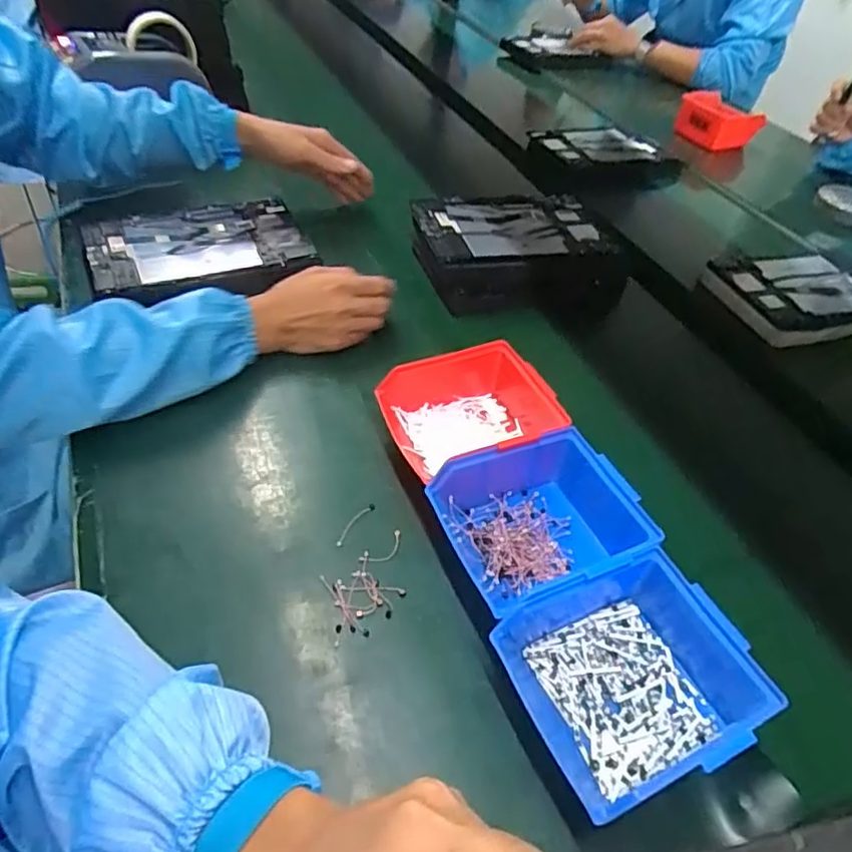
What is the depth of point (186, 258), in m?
0.71
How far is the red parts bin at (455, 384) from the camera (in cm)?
55.3
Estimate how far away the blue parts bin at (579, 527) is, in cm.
47.6
